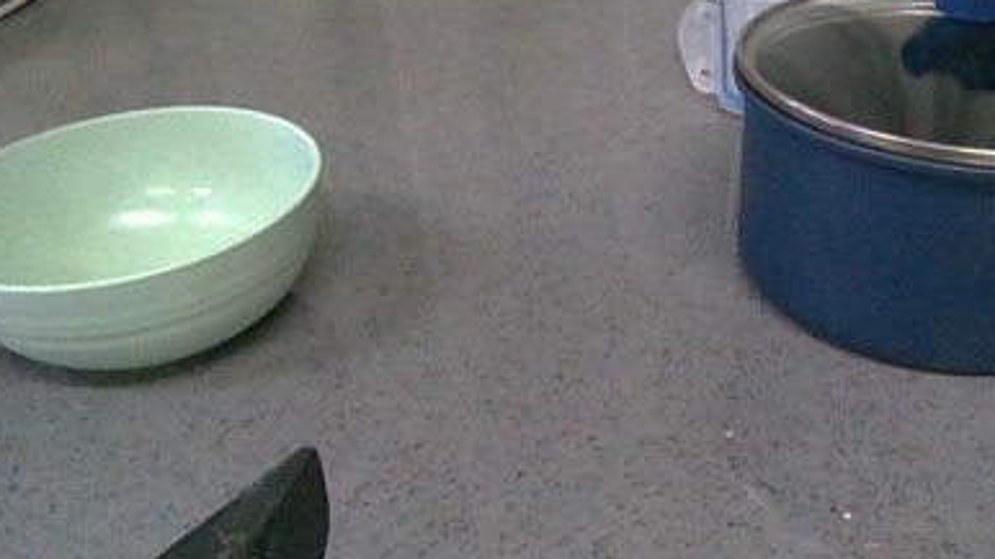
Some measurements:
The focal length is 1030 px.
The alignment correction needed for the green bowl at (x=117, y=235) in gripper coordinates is 8.8 in left and 5.3 in down.
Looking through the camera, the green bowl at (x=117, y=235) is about 16.3 in away.
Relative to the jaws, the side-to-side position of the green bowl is 8.8 in left.
